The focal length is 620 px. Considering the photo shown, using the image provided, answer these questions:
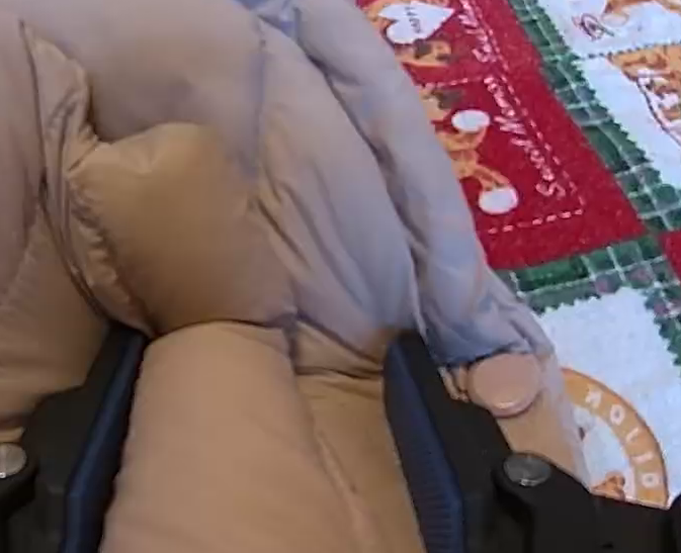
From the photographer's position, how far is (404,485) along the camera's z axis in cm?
9.0

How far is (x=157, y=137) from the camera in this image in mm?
94

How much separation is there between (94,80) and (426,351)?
0.241 feet

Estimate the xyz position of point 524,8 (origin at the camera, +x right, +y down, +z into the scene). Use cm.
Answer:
(6.6, -9.0, 19.6)

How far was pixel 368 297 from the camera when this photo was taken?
0.105 meters

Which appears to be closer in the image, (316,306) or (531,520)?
(531,520)

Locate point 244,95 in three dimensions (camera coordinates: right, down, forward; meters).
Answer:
(-0.016, -0.031, 0.104)

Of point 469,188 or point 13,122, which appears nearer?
point 13,122

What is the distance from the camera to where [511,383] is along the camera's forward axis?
0.101m

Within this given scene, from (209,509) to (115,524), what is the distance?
0.012 meters

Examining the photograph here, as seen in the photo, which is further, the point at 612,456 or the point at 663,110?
the point at 663,110

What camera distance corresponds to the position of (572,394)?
115 millimetres

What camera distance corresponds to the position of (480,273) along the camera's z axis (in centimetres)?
10.7

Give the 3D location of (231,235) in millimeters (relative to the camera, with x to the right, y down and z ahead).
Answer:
(-17, -6, 97)

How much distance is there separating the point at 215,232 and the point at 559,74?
127mm

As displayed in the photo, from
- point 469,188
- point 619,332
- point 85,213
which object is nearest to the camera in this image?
point 85,213

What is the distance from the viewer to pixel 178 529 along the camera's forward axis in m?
0.068

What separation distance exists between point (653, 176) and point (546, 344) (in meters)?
0.067

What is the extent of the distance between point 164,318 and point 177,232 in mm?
14

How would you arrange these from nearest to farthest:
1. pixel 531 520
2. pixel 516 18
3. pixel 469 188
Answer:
pixel 531 520 < pixel 469 188 < pixel 516 18

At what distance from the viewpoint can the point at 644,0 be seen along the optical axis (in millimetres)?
195

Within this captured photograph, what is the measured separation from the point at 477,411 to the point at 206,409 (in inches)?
1.53

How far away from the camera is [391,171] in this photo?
10.8cm
